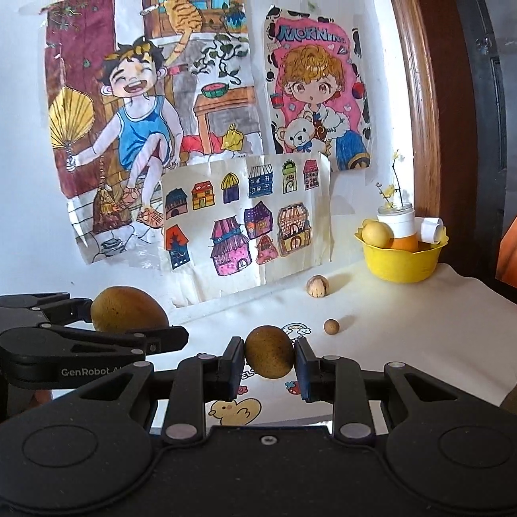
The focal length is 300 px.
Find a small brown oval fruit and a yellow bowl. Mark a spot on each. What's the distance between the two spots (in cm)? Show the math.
Small brown oval fruit: at (269, 348), depth ≈ 12.9 cm
Yellow bowl: at (399, 266), depth ≈ 56.3 cm
Difference in the image plane ≈ 26.8 cm
Depth difference = 56.3 - 12.9 = 43.4 cm
Straight-line distance = sqrt(difference in the image plane^2 + depth difference^2) = sqrt(26.8^2 + 43.4^2) = 51.0 cm
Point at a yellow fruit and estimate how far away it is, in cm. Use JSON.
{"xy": [377, 234], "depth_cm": 56.0}
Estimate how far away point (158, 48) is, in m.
0.372
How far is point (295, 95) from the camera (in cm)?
51.6
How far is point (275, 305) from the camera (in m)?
0.604
